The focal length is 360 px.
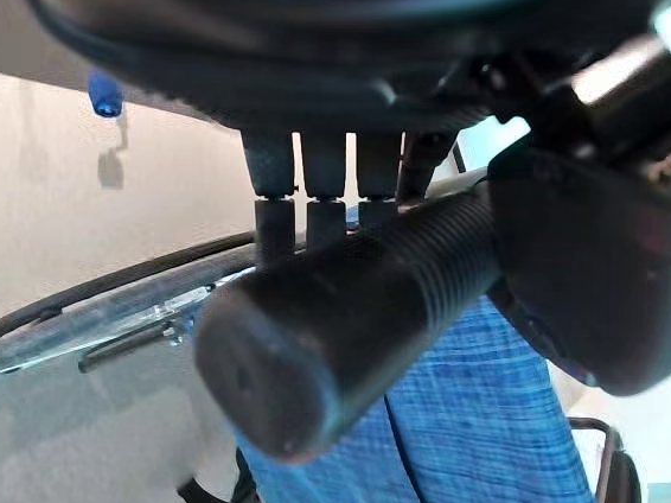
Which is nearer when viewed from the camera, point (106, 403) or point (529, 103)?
point (529, 103)

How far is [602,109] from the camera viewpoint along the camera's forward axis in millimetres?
51

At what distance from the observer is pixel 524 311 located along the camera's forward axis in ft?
0.236

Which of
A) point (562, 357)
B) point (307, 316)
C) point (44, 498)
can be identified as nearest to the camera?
point (307, 316)

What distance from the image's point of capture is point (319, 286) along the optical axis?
0.049 metres

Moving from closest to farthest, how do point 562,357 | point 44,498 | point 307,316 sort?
point 307,316, point 562,357, point 44,498

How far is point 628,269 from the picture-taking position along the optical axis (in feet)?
0.164

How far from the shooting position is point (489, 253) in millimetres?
68

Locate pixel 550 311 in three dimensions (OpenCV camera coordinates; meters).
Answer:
(0.040, 0.011, 0.064)

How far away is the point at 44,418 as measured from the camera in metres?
0.602

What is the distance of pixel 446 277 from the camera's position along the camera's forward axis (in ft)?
0.195

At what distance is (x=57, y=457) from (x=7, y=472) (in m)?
0.061

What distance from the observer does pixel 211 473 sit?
748 millimetres

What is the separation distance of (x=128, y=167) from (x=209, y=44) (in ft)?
2.911

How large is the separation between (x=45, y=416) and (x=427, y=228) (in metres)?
0.767

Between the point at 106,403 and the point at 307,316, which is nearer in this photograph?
the point at 307,316

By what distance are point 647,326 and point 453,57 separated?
0.161 ft

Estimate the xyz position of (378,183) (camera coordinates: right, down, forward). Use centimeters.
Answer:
(1.7, -2.6, 13.6)

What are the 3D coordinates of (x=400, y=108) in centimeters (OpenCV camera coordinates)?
(1.2, -2.6, 6.4)

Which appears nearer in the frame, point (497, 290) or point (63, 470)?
point (497, 290)

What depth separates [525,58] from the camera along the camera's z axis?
0.177ft

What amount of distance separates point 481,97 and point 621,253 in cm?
3.4
